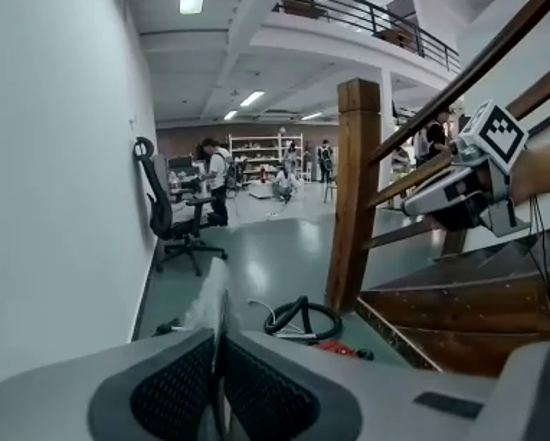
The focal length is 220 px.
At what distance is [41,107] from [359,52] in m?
3.84

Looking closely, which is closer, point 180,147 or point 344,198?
point 344,198

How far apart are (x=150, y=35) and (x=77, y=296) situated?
2.91 metres

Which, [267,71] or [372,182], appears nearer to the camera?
[372,182]

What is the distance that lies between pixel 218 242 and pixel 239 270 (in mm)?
643

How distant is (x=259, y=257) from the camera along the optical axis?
2067 millimetres

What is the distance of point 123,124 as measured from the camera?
1151 mm

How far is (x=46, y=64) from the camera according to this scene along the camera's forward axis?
31.9 cm

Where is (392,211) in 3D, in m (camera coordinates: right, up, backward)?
(2.081, 0.171, -3.822)

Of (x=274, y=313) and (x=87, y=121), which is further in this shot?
(x=274, y=313)

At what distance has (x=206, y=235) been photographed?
2.53 metres

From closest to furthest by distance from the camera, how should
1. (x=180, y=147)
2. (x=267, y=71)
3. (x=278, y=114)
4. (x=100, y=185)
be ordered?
(x=100, y=185) → (x=267, y=71) → (x=180, y=147) → (x=278, y=114)

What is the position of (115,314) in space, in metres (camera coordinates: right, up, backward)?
(-0.678, -0.425, -0.733)

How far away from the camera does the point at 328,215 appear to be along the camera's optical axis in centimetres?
359.9

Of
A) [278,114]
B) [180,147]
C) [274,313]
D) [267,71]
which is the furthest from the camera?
[278,114]

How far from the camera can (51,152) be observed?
38.6cm

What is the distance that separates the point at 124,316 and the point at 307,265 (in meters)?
1.51

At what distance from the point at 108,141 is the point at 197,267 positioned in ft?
3.81

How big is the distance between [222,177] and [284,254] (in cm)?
150.6

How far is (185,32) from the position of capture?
6.510 feet

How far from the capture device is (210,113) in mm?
4070

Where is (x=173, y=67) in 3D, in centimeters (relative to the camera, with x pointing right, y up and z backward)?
(-148.1, 251.7, -281.9)

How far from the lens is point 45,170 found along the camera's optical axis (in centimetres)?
36.2
